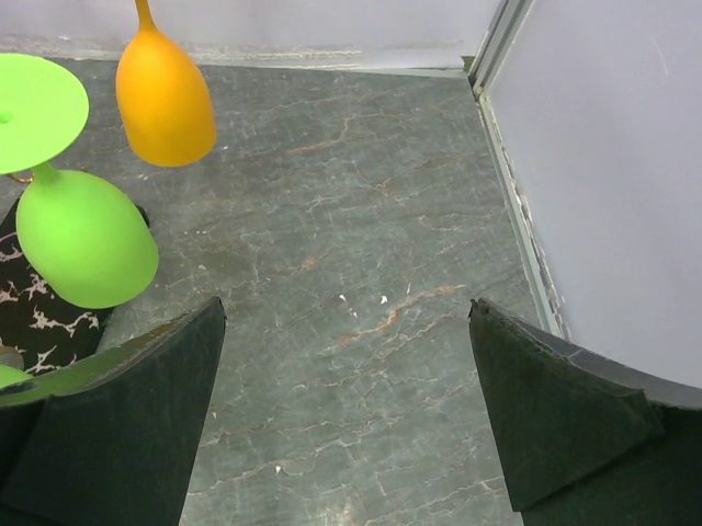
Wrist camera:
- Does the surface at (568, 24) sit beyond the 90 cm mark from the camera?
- No.
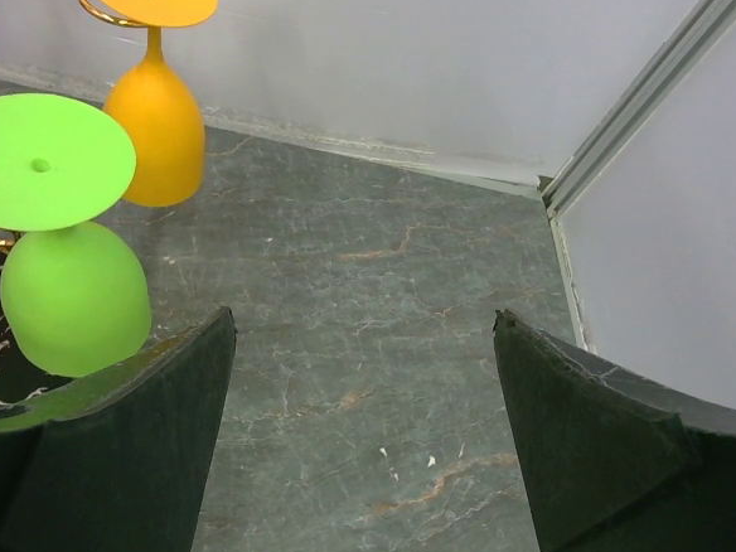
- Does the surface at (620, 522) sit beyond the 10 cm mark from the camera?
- No.
